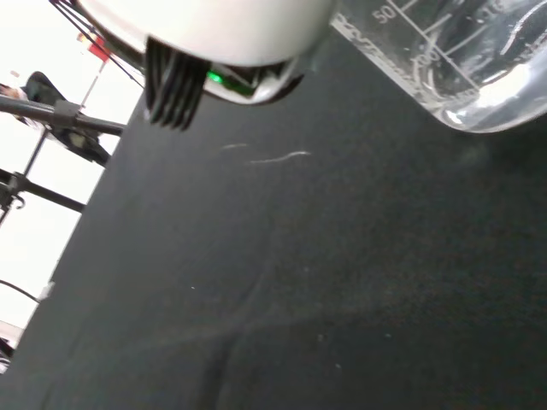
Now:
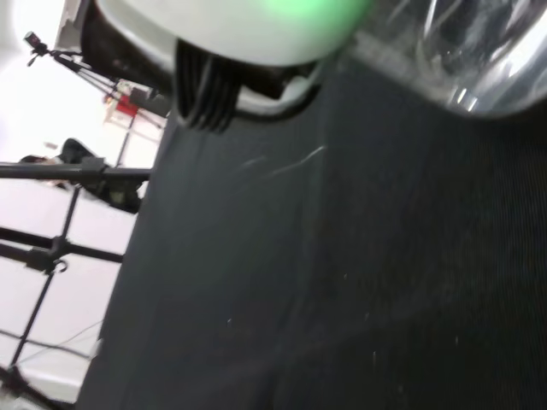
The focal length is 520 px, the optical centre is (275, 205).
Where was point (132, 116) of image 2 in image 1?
[104, 61]
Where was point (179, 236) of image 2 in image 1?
[148, 199]
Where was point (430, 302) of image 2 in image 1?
[372, 303]
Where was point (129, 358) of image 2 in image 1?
[82, 305]
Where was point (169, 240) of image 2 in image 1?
[138, 201]
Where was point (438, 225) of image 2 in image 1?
[391, 242]
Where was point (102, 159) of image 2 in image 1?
[78, 106]
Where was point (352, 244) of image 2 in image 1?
[316, 243]
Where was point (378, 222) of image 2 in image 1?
[341, 228]
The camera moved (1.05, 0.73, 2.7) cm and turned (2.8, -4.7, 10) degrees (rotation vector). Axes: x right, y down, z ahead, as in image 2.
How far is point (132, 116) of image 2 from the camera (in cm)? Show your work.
Same point in image 1: (104, 61)
Lens distortion: small
Corrected for the turn = (104, 61) rotated by (-2.8, 4.7, -10) degrees = (132, 118)
Disparity in y = 118 - 116 = 2 px, too small to triangulate
Estimated depth ≈ 564.6 cm
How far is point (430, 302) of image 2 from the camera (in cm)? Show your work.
Same point in image 1: (372, 303)
Lens distortion: small
Corrected for the turn = (372, 303) rotated by (-2.8, 4.7, -10) degrees = (436, 309)
Disparity in y = 309 - 302 = 7 px, too small to triangulate
Estimated depth ≈ 13.8 cm
